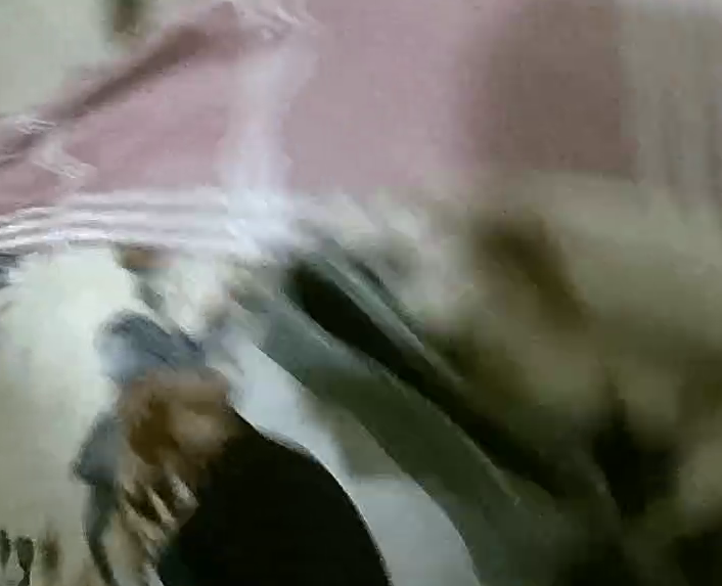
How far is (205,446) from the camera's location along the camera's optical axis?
5.14 inches

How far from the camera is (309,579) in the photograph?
0.111 m

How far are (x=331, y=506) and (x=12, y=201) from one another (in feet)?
0.560

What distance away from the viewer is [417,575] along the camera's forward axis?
9.9 cm

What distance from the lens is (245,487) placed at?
0.402 feet

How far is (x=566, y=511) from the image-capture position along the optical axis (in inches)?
3.40

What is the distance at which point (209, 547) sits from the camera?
12.7 centimetres

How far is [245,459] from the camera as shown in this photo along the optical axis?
0.123 meters

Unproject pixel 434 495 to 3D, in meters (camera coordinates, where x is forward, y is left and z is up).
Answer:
(0.097, -0.012, -0.033)

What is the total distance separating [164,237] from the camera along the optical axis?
0.142m

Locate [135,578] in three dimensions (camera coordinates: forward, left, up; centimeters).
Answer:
(14.6, 6.1, -7.3)

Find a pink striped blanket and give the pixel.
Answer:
(580, 83)
